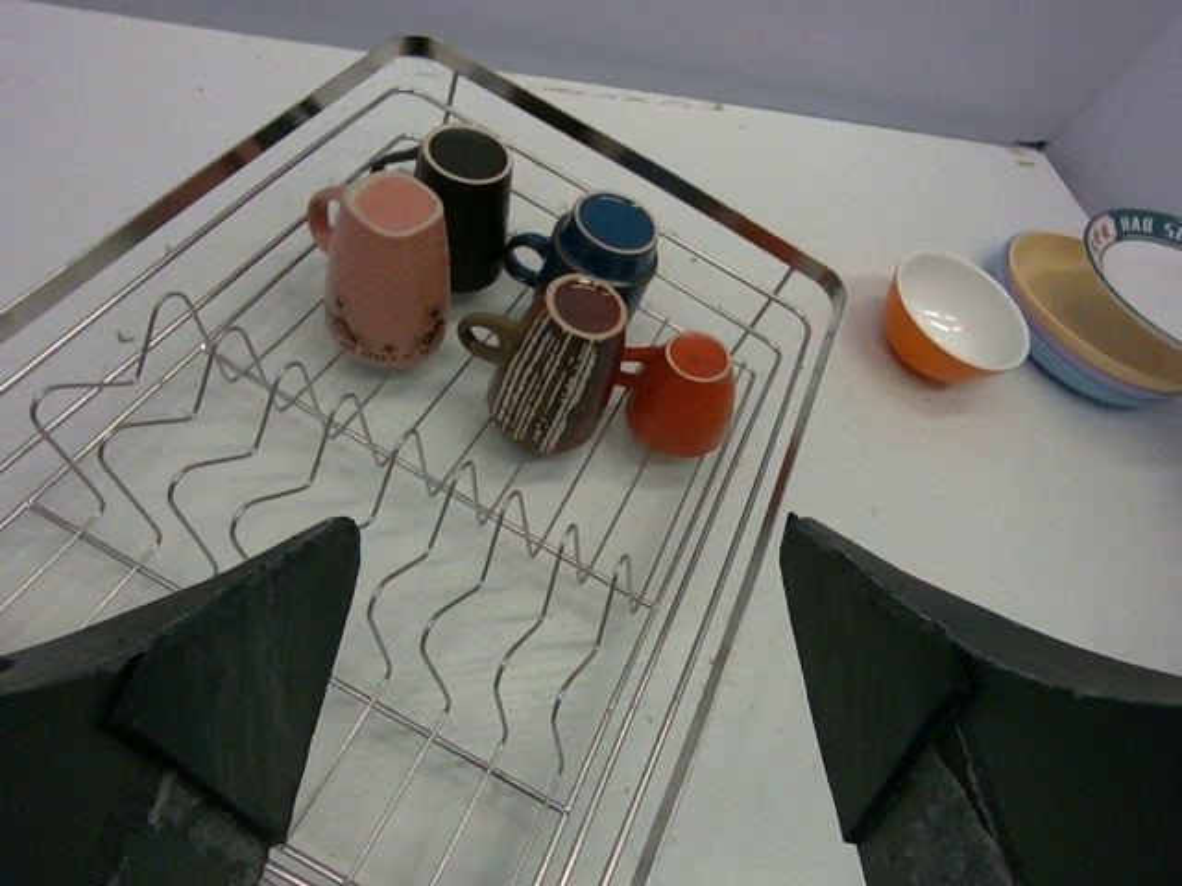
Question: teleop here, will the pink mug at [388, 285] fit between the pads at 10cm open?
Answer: Yes.

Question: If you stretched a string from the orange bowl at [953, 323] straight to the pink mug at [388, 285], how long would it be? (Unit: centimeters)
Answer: 45.9cm.

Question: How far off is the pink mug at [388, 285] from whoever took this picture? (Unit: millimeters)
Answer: 351mm.

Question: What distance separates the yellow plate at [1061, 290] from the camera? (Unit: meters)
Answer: 0.664m.

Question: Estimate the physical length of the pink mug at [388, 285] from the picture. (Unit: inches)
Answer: 3.8in.

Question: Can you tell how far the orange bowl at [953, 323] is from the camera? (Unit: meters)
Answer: 0.588m.

